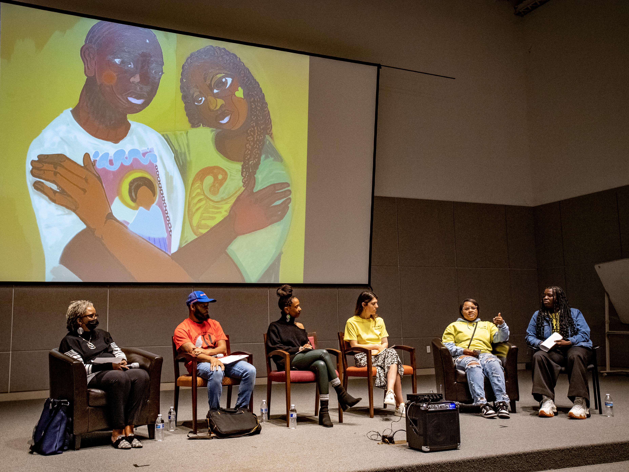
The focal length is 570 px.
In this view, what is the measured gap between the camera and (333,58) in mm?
6551

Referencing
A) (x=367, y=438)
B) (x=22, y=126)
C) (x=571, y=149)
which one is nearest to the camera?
(x=367, y=438)

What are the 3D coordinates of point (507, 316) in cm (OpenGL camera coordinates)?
(257, -108, -760)

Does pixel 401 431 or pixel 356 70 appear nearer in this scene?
pixel 401 431

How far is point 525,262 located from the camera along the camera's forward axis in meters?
7.86

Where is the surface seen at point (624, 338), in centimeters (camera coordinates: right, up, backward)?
(365, -120, -669)

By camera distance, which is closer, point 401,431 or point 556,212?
point 401,431

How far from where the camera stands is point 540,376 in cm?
425

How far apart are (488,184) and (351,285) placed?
262cm

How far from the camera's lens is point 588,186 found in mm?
7285

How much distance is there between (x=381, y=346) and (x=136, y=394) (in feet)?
6.39

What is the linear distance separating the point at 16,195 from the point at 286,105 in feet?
9.42

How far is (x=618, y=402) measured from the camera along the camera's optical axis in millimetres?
4648

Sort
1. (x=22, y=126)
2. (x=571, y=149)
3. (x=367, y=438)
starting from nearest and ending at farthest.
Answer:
(x=367, y=438) < (x=22, y=126) < (x=571, y=149)

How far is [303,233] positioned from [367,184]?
1.03 metres

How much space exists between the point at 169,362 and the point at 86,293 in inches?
42.9

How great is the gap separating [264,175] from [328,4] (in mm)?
2488

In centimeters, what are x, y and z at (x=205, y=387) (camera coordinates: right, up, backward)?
(-106, -147, -554)

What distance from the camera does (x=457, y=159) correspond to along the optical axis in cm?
762

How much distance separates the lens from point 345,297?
6.65 m

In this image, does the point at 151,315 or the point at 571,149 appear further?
the point at 571,149

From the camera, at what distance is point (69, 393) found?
11.0 feet

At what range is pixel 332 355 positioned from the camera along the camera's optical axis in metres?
6.53
